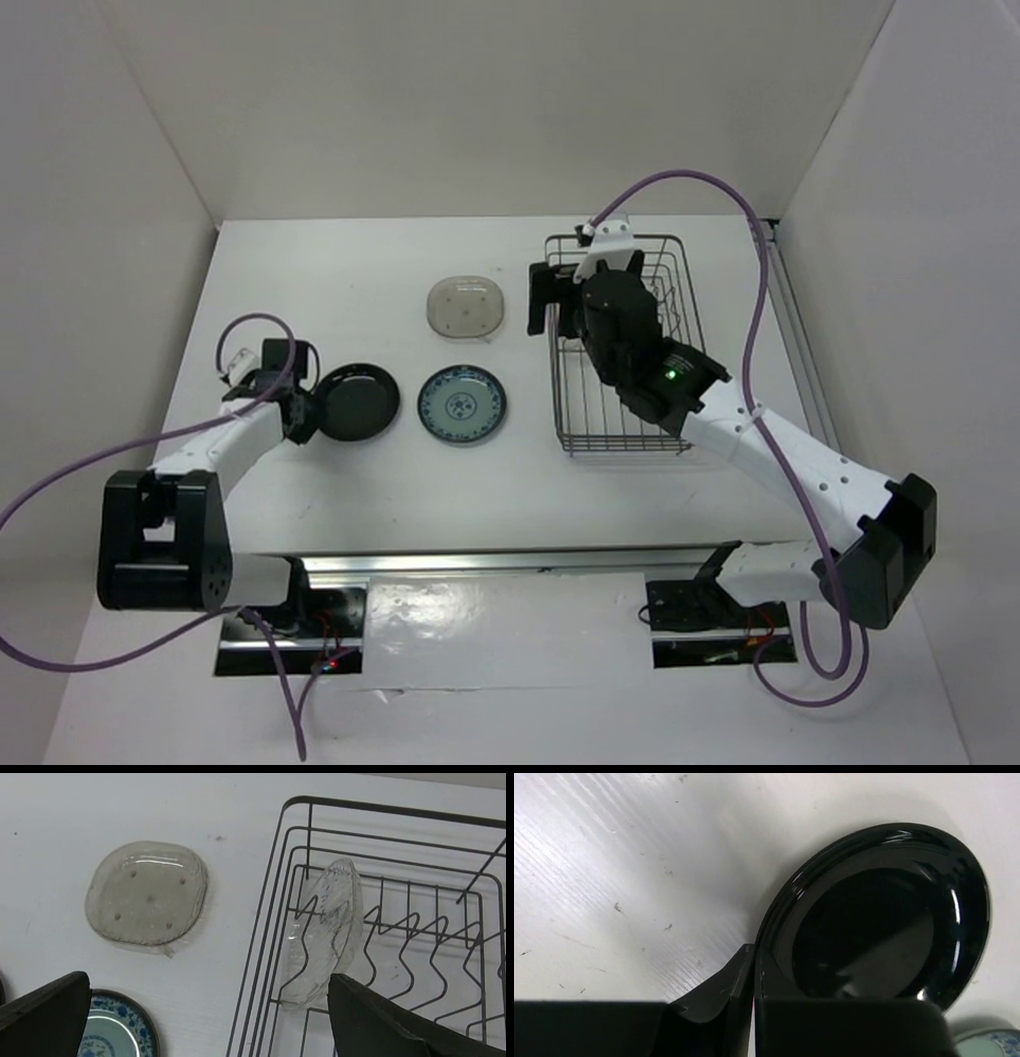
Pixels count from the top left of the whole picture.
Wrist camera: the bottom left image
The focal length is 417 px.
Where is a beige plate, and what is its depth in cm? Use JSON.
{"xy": [149, 893], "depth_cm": 51.4}
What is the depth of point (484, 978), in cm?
43.4
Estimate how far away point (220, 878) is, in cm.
52.0
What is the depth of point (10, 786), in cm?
62.2
